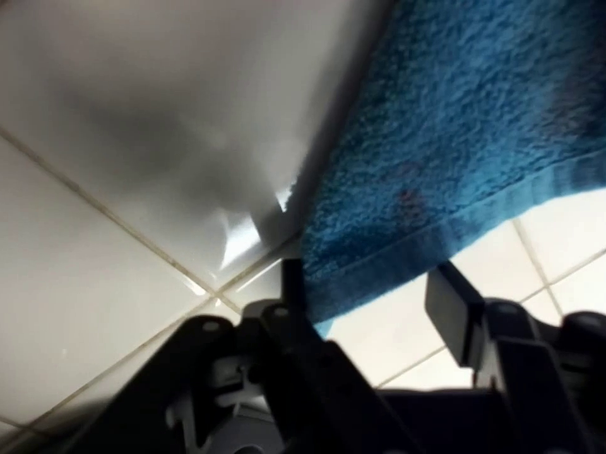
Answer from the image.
Measure how far the blue towel near [470, 126] and pixel [440, 143] are from each other. [millimetres] Tell me briefly. Somewhere around 10 mm.
depth from camera for the blue towel near [470, 126]
[millimetres] Tell me briefly. 144 mm or so.
is pixel [244, 252] more distant from the lens than pixel [248, 67]
Answer yes or no. Yes.
Tell me the distance between the camera and pixel [274, 137]. [millimetres] Answer in a sentence. The camera is 150 mm from pixel [274, 137].
How far is pixel [440, 143] from me, looking through this camera? [millimetres] Tell me briefly. 145 mm or so.
Is pixel [36, 393] nearer the camera than pixel [461, 156] is? Answer yes or no. No.
